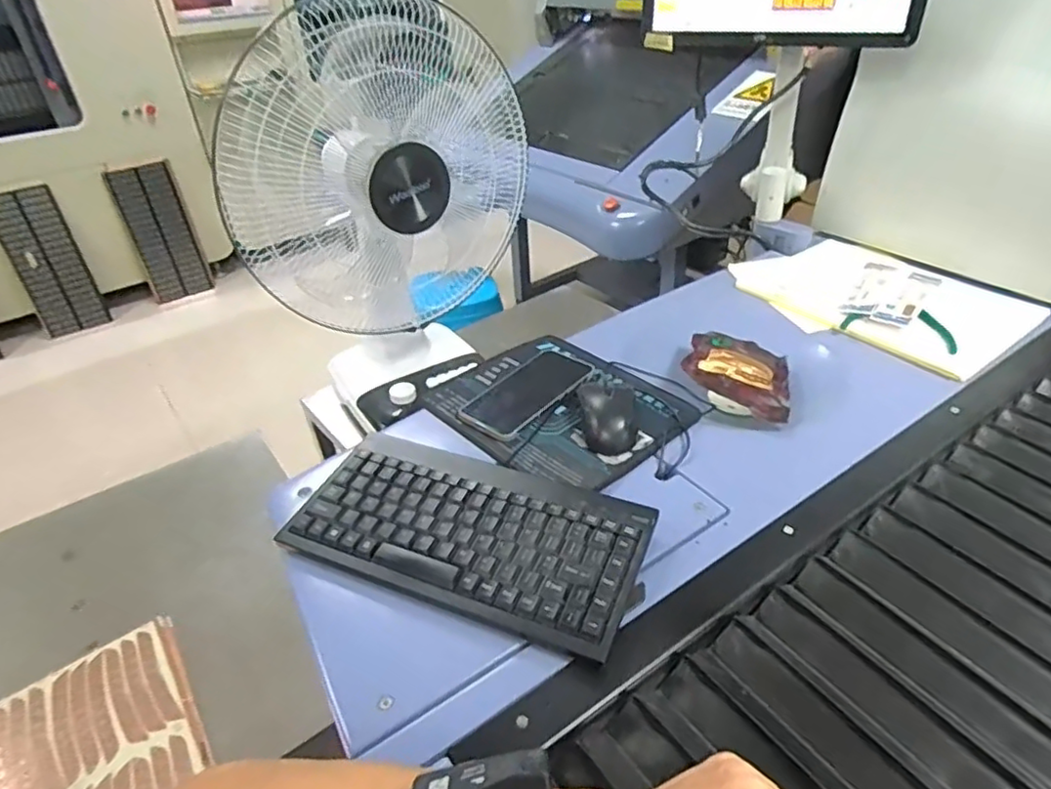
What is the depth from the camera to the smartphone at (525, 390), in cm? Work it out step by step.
Edges: (478, 430), (570, 357)
True size across the line of sight ~ 13.4 cm
Size in pixels = sqrt((570 - 478)**2 + (430 - 357)**2) = 117 px
Focal length ~ 630 px
Distance from the camera = focal length * true size / size in pixels = 630 * 13.4 / 117 = 72.2 cm
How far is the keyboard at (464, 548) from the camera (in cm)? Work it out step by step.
Edges: (321, 485), (634, 589)
True size across the line of sight ~ 28.2 cm
Size in pixels = sqrt((634 - 321)**2 + (589 - 485)**2) = 330 px
Distance from the camera = focal length * true size / size in pixels = 630 * 28.2 / 330 = 53.8 cm
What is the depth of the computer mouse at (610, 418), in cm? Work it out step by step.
Edges: (607, 381), (608, 457)
True size across the line of sight ~ 7.9 cm
Size in pixels = sqrt((608 - 607)**2 + (457 - 381)**2) = 76 px
Distance from the camera = focal length * true size / size in pixels = 630 * 7.9 / 76 = 65.5 cm
